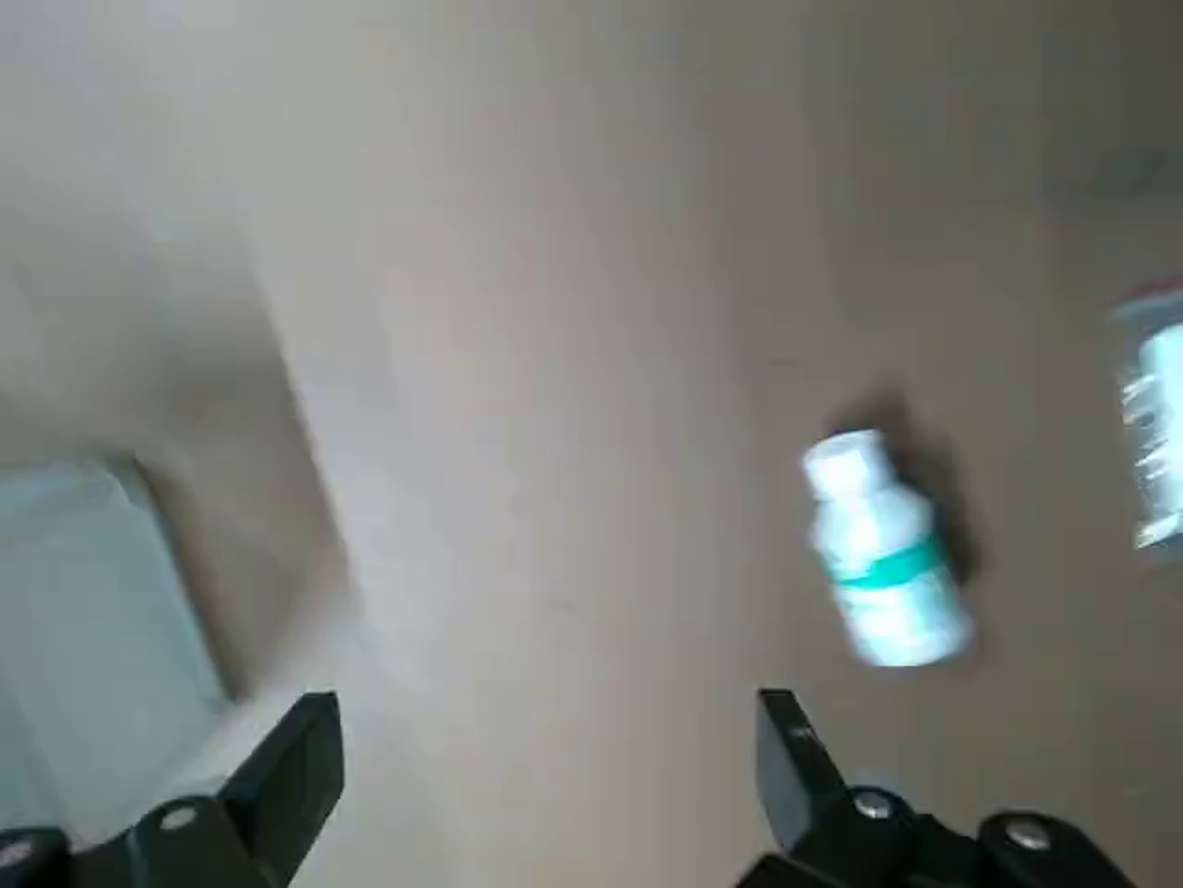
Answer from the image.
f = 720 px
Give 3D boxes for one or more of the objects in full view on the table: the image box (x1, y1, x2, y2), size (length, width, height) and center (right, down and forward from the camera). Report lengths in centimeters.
1. white plastic bottle: [802, 431, 972, 666]; [10.4, 5.0, 4.2]; [12.7, 4.3, 31.9] cm

